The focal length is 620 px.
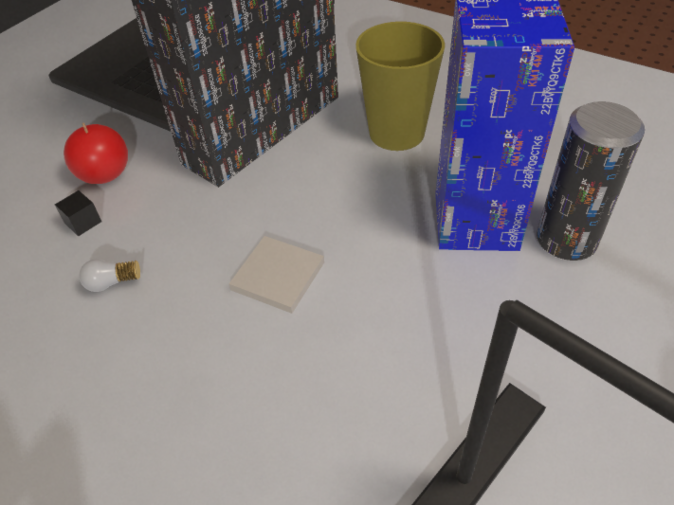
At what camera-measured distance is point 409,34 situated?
0.619 meters

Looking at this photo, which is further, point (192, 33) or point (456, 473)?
point (192, 33)

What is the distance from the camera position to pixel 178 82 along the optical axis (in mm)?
545

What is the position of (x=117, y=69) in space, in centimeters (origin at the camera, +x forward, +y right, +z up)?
(75.2, -26.7, 22.2)

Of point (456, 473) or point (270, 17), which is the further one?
point (270, 17)

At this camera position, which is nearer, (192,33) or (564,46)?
(564,46)

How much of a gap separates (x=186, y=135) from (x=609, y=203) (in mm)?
382

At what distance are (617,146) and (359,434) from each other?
0.275m

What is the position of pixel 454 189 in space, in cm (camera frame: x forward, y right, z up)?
(50.0, 9.5, 5.0)

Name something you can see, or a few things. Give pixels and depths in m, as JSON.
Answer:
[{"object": "box", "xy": [499, 116], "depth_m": 0.444}, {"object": "cube", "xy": [78, 212], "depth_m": 0.573}, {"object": "bulb", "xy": [107, 274], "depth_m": 0.527}, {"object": "cup", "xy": [398, 88], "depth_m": 0.579}]

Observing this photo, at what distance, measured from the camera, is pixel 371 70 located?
0.576m

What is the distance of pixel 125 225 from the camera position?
1.951 ft

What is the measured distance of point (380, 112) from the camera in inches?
24.07

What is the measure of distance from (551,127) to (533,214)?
0.146 meters

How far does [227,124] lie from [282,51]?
9.0 centimetres

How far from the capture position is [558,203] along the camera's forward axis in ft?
1.649

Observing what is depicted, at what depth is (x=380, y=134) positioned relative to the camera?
637mm

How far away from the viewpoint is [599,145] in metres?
0.444
